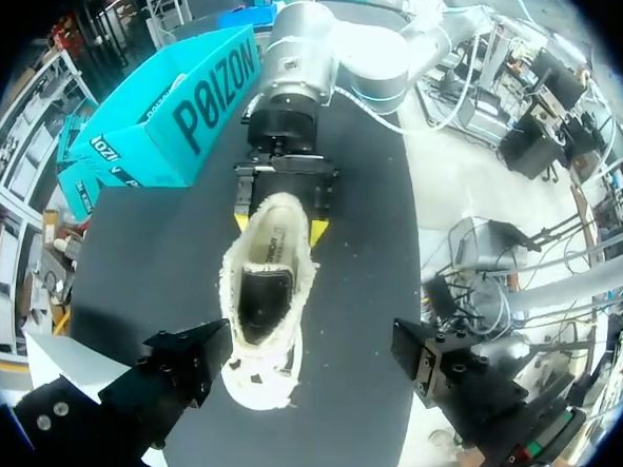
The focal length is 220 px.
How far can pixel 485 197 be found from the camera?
1192 millimetres

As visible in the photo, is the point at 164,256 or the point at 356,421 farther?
the point at 164,256

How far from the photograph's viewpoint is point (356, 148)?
1.255 feet

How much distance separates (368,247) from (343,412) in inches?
9.24

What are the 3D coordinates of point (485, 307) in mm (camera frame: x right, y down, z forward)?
(758, 310, 711)

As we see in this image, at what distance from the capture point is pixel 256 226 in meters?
0.242

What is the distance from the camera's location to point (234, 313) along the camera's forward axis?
18.6 centimetres

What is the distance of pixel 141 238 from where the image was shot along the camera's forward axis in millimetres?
315

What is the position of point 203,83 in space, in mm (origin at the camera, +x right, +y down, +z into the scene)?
(-181, -257, 284)

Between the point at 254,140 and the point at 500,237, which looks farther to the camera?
the point at 500,237

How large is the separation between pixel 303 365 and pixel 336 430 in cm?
11.2

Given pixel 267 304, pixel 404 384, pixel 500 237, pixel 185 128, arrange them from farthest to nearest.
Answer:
pixel 500 237, pixel 185 128, pixel 404 384, pixel 267 304

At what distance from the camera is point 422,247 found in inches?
39.20

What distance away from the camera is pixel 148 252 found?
305mm

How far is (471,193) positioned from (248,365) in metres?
1.576

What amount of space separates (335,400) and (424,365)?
22.7 centimetres

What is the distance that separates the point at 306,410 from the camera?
22.2 cm

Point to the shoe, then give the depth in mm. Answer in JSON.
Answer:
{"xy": [266, 302], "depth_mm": 197}
